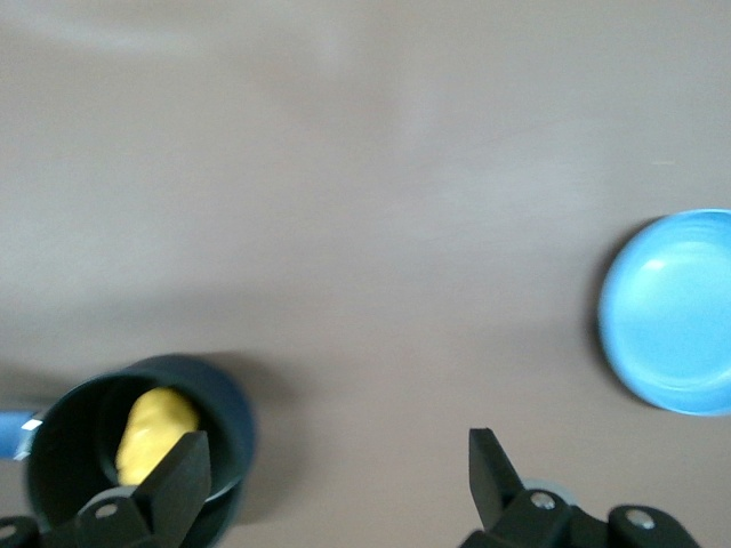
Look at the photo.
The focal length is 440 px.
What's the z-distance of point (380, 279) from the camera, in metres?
0.422 m.
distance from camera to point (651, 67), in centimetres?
About 42.0 cm.
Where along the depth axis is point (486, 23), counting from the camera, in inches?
The depth is 16.2 in.
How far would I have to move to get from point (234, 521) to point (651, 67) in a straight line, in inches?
It comes to 23.5 in.
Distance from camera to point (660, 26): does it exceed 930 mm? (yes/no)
no
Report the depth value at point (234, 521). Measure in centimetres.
About 42.9 cm.
